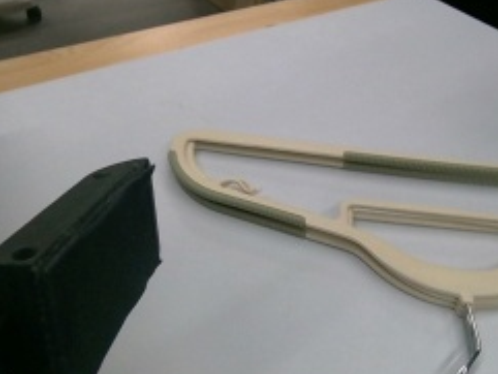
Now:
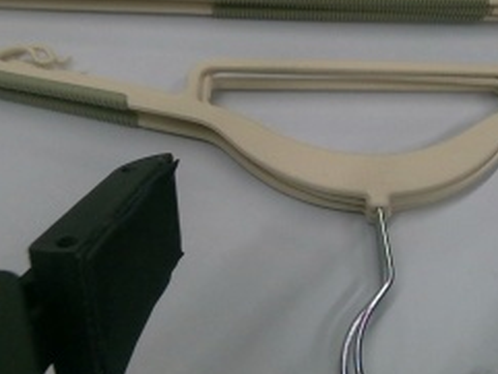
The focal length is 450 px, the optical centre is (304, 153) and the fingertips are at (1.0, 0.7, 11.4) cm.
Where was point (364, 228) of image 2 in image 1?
[455, 318]
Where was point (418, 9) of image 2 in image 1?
[480, 176]
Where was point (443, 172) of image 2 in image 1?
out of view
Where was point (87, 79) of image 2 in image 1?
[277, 204]
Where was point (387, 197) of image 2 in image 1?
[472, 297]
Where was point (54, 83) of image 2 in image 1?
[258, 205]
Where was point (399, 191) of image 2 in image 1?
[480, 294]
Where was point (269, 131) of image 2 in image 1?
[394, 248]
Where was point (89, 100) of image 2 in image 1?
[280, 218]
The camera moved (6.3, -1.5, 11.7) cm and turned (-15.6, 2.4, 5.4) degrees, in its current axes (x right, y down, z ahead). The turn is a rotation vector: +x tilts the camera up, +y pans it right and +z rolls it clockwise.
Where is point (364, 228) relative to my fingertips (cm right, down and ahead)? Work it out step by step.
Same point in image 1: (455, 318)
Lens distortion: small
With the camera's turn undone = (455, 318) rotated by (15.6, -2.4, -5.4) degrees = (435, 175)
Disparity in x = 435 − 364 = 71 px
Pixels from centre = 435 − 304 = 131 px
Depth = (focal length × move right − pixels from centre × move ahead) / disparity = (450 × 6.3 − 131 × 11.7) / 71 = (2835 − 1532.7) / 71 = 1302.3 / 71 = 18.3 cm
Right of the camera = (x − centre x) × depth / focal length = (364 − 304) × 18.3 / 450 = 2.4 cm
Down from the camera = (y − centre y) × depth / focal length = (228 − 153) × 18.3 / 450 = 3.0 cm
From the fingertips = (right, down, depth) − fingertips = (2.4, 3.0, 18.3) − (1.0, 0.7, 11.4) = (1.4, 2.3, 6.9) cm
Is that point where the fingertips would close? no
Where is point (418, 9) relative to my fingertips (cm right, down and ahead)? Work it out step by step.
Same point in image 1: (480, 176)
Lens distortion: small
With the camera's turn undone = (480, 176) rotated by (15.6, -2.4, -5.4) degrees = (459, 36)
Disparity in x = 459 − 418 = 41 px
Pixels from centre = 459 − 304 = 155 px
Depth = (focal length × move right − pixels from centre × move ahead) / disparity = (450 × 6.3 − 155 × 11.7) / 41 = (2835 − 1813.5) / 41 = 1021.5 / 41 = 24.9 cm
Right of the camera = (x − centre x) × depth / focal length = (418 − 304) × 24.9 / 450 = 6.3 cm
Down from the camera = (y − centre y) × depth / focal length = (9 − 153) × 24.9 / 450 = -8.0 cm
From the fingertips = (right, down, depth) − fingertips = (6.3, -8.0, 24.9) − (1.0, 0.7, 11.4) = (5.3, -8.7, 13.5) cm
Is that point where the fingertips would close? no
